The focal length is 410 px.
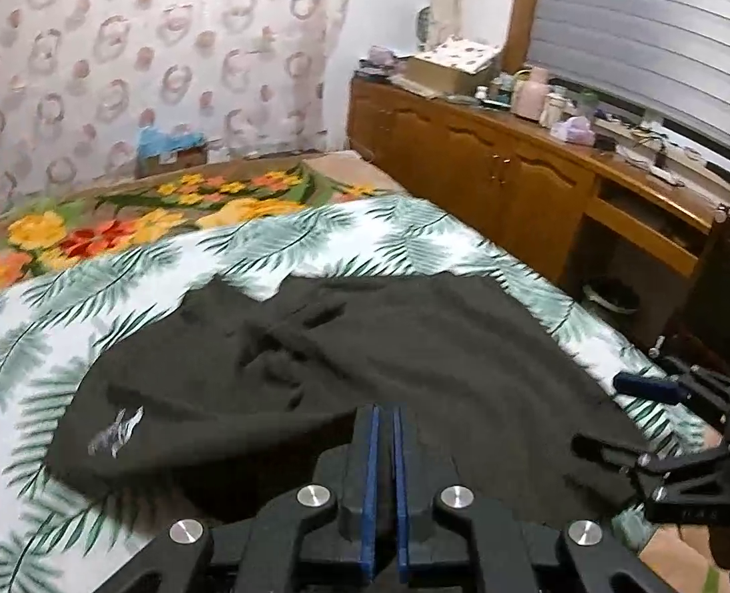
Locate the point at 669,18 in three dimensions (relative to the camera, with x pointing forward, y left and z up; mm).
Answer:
(1007, -1174, 1135)

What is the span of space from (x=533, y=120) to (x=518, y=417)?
1.626 metres

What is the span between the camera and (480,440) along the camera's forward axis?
0.237 m

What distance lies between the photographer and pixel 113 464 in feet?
0.587

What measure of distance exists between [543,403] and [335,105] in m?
2.185

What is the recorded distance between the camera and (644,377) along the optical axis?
0.790ft

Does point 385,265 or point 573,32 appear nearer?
point 385,265

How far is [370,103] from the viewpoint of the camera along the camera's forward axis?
2.003m

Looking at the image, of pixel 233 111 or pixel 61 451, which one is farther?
pixel 233 111

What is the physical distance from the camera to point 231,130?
187.8 centimetres

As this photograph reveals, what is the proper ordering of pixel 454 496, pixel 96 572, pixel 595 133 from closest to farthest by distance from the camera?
pixel 454 496 < pixel 96 572 < pixel 595 133

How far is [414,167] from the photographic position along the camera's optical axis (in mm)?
1855

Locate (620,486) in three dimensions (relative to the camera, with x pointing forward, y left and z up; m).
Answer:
(0.206, -0.163, -0.120)

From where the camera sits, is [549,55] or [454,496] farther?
[549,55]

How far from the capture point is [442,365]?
0.947ft

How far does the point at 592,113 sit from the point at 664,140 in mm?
314

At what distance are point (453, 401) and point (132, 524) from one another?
0.213 meters

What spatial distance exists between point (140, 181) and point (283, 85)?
1.020 m

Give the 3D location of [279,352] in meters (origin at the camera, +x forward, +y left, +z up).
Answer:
(0.275, 0.058, -0.038)

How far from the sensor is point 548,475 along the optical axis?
0.217 m

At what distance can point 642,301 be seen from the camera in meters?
1.348

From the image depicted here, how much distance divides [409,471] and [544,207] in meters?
1.438

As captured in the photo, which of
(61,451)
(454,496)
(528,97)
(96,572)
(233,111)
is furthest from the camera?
(233,111)
